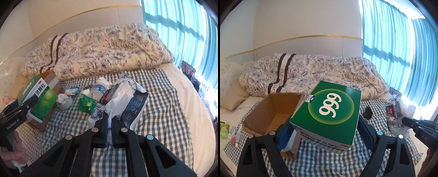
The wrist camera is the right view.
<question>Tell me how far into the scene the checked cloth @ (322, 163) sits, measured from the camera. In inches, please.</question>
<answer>9.2 inches</answer>
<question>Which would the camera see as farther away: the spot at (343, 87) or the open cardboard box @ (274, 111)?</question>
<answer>the open cardboard box @ (274, 111)</answer>
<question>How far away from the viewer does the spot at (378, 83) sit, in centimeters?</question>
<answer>56.6 centimeters</answer>
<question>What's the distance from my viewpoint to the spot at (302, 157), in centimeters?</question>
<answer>24.8 centimeters</answer>
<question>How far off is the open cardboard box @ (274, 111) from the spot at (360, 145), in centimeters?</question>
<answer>50.8 centimeters</answer>
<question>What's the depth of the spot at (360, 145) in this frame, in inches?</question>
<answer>11.2 inches</answer>
